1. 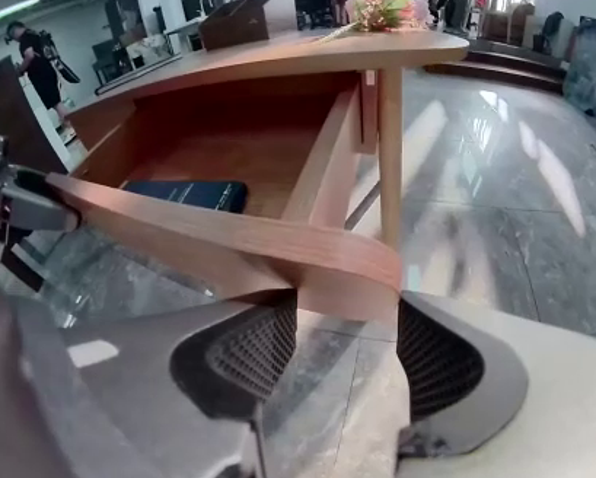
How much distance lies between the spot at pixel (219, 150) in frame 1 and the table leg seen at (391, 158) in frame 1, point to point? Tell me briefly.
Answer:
Roughly 20.7 centimetres.
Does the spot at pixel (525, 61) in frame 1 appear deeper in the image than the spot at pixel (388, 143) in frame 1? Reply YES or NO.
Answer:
YES.
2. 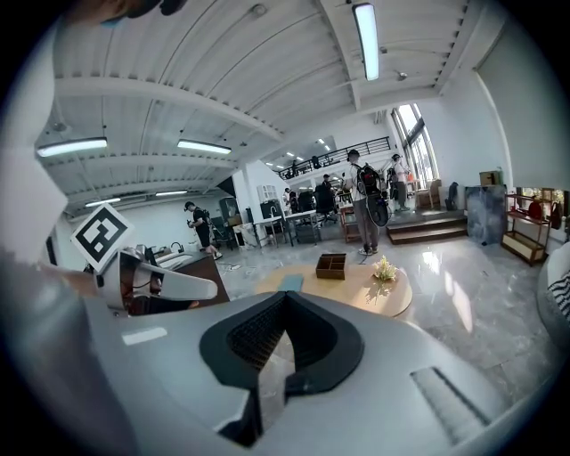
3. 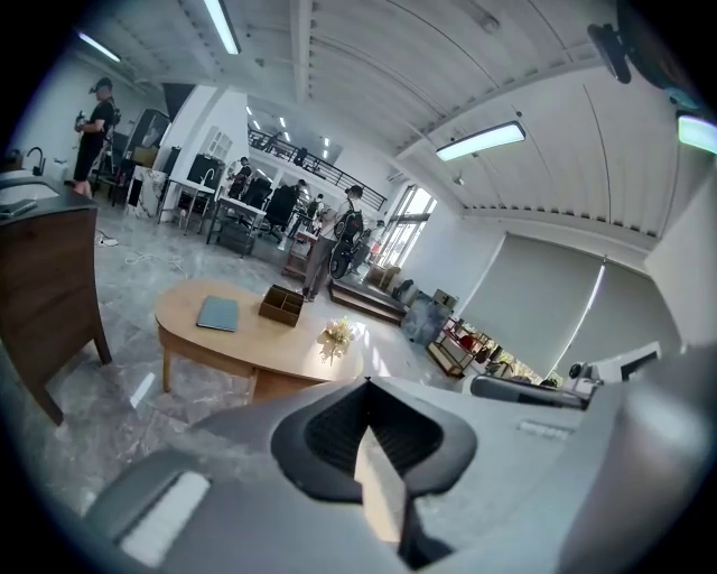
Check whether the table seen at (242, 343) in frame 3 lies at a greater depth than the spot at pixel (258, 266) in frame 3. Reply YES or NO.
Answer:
NO.
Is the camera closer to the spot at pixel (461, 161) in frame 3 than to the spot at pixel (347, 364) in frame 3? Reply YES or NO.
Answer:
NO.
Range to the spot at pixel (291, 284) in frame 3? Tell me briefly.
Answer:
243.1 centimetres, roughly.
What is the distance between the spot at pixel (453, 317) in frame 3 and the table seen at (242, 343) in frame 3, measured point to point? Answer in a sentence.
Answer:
It's about 304.7 centimetres.
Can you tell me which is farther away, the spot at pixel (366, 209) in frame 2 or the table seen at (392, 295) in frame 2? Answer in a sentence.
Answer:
That's the spot at pixel (366, 209) in frame 2.
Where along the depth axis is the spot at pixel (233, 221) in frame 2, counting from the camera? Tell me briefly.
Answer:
Roughly 459.5 centimetres from the viewpoint.
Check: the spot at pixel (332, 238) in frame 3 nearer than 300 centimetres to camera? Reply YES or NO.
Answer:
YES.
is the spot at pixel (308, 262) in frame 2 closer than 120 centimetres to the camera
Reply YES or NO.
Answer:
NO.
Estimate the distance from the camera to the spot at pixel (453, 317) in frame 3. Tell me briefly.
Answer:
277.6 centimetres or so.
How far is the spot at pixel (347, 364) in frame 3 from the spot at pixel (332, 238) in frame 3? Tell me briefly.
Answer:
Somewhere around 158.7 centimetres.
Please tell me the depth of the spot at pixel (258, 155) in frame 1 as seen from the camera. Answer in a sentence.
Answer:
It's roughly 19.6 centimetres from the lens.
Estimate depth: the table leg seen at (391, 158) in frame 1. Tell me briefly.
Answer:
24.9 centimetres from the camera.
